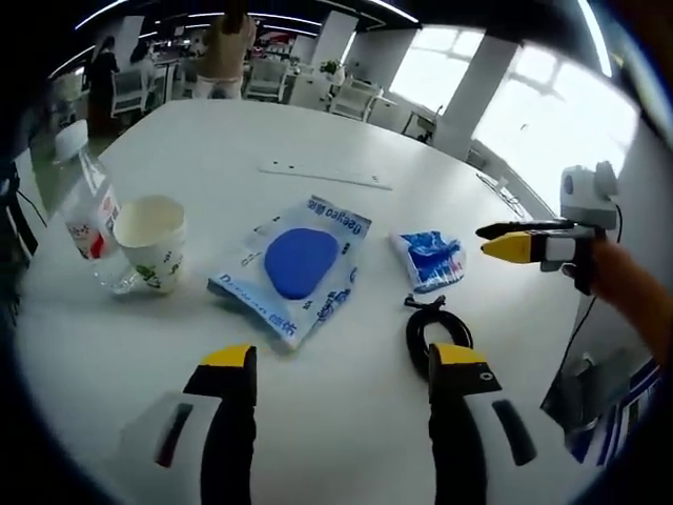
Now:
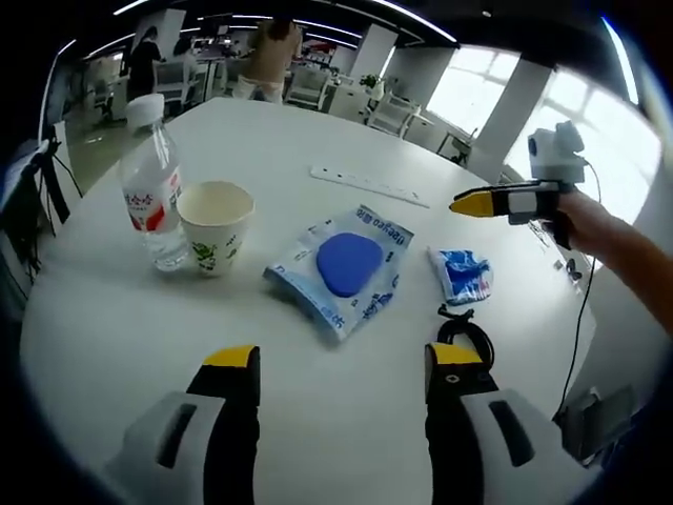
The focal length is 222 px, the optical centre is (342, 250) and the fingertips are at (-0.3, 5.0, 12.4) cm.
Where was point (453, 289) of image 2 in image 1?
[420, 276]
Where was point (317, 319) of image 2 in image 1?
[266, 328]
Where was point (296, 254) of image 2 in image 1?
[242, 258]
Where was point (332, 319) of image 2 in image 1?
[282, 327]
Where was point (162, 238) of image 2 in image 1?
[109, 263]
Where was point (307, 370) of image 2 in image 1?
[265, 381]
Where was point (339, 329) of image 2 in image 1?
[290, 337]
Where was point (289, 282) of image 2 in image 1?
[233, 292]
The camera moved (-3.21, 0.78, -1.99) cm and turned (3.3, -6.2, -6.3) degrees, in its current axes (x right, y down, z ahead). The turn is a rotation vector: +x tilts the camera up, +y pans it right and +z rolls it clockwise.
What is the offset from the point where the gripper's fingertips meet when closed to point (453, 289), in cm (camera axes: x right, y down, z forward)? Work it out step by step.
In image 1: (420, 276)
Lens distortion: too large to triangulate
Estimated depth: about 31.0 cm
Right of the camera: about 17.3 cm
Down from the camera: about 6.2 cm
Offset = (right, down, depth) - fingertips = (17.3, 6.2, 31.0) - (-0.3, 5.0, 12.4) = (17.6, 1.2, 18.6) cm
Is that point where the fingertips would close? no
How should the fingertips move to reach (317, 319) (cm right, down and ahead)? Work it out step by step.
In image 1: (266, 328)
Lens distortion: too large to triangulate
Estimated depth: about 21.3 cm
Right of the camera: about -2.6 cm
Down from the camera: about 6.9 cm
Offset = (right, down, depth) - fingertips = (-2.6, 6.9, 21.3) - (-0.3, 5.0, 12.4) = (-2.3, 1.9, 8.9) cm
Is that point where the fingertips would close? no
